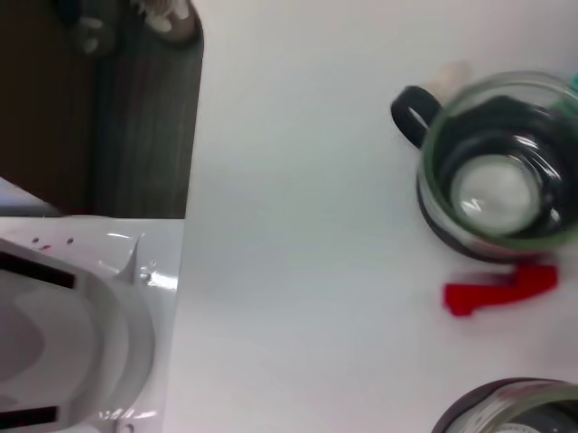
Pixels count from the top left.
[request] Is the point at (188, 26) further back in the scene than the point at (442, 292)? Reply YES or NO.
[reply] YES
[request] Is the point at (483, 341) set back farther from the camera than the point at (168, 244)? Reply YES or NO.
[reply] NO
[request] Please identify which of the point at (545, 100) and the point at (89, 57) is nearest the camera.
[reply] The point at (545, 100)
[request] How far are the point at (483, 341) and the point at (188, 26) from each other?
[reply] 118.5 cm
[request] Give the depth of the point at (368, 188) relative to the camera.
[reply] 28.0 cm
